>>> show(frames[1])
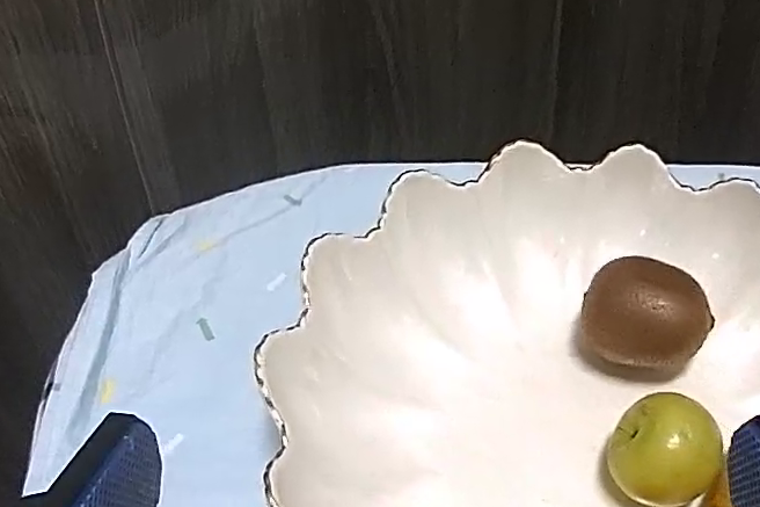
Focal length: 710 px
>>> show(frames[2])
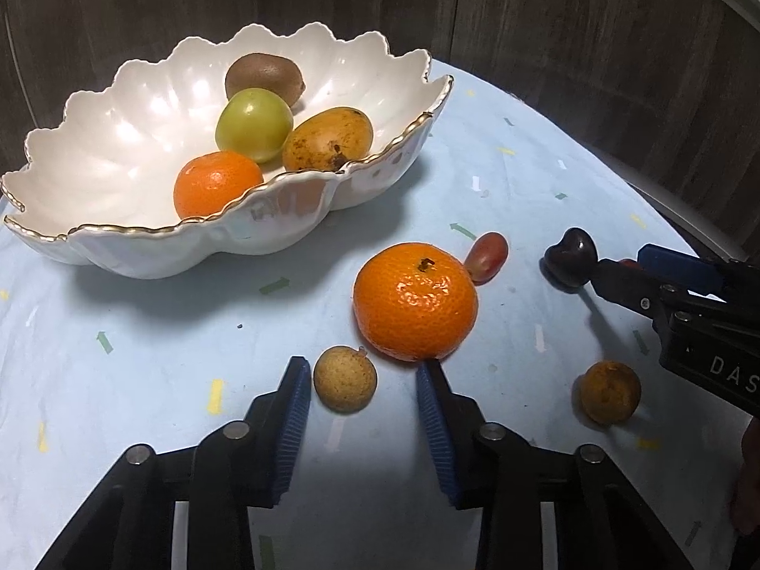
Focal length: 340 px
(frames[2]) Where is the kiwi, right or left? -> left
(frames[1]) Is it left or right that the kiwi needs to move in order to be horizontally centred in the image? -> left
